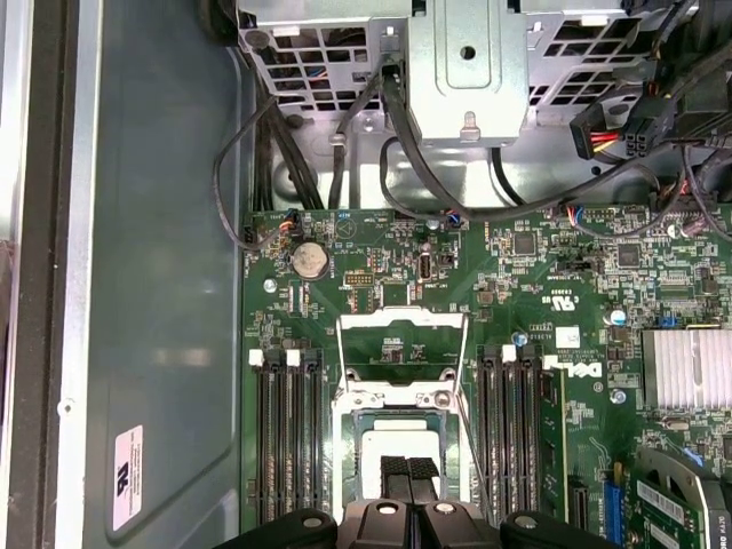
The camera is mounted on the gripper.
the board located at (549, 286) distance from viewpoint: 26 cm.
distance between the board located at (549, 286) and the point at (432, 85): 13 cm.
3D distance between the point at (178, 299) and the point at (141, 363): 4 cm.
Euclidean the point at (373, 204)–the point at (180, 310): 14 cm.
